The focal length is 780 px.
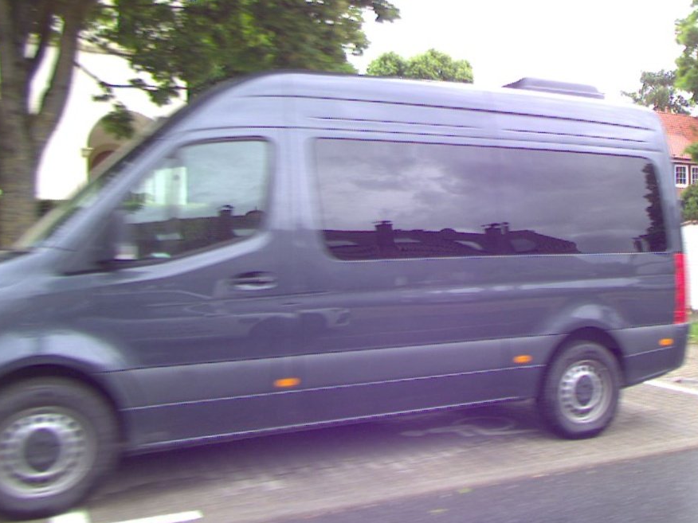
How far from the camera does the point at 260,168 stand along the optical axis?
5.01 meters

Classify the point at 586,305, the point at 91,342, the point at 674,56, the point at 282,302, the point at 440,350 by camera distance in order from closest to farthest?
the point at 91,342 < the point at 282,302 < the point at 440,350 < the point at 586,305 < the point at 674,56

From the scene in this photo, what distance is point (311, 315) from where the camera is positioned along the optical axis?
16.7 ft

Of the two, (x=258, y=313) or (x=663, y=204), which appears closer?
(x=258, y=313)

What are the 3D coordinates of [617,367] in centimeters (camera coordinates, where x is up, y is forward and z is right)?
(-83, 609, 215)

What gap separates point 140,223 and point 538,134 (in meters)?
2.92

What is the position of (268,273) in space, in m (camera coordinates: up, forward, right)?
(-0.07, 5.06, -0.49)

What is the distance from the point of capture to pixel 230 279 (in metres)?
4.91

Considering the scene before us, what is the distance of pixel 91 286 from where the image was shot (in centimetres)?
465

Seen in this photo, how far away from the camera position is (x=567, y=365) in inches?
232

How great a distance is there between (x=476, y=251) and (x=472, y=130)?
89cm

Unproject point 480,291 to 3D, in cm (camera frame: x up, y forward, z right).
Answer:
(-21, 549, 93)

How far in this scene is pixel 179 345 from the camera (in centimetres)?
482

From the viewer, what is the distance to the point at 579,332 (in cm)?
590

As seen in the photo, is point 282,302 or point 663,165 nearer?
point 282,302

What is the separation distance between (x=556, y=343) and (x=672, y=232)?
1.41 metres

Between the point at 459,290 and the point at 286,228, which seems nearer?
the point at 286,228

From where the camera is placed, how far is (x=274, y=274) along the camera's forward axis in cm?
512

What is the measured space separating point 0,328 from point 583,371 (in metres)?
3.82

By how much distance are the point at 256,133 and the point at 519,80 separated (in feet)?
7.47

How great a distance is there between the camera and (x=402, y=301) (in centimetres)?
532

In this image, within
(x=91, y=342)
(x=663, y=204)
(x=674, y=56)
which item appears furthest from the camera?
(x=674, y=56)

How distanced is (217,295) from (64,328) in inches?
32.0
